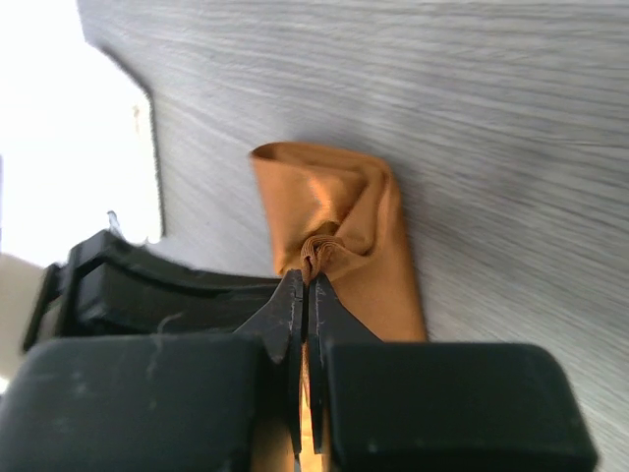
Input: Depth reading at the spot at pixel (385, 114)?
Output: 6.3 inches
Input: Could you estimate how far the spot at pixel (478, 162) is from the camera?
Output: 5.3 inches
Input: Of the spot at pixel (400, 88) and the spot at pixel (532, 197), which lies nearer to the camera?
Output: The spot at pixel (532, 197)
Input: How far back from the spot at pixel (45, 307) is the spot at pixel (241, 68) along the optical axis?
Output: 3.9 inches
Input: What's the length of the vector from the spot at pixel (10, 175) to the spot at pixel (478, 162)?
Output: 26.2 inches
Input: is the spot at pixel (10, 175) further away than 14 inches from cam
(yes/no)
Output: Yes
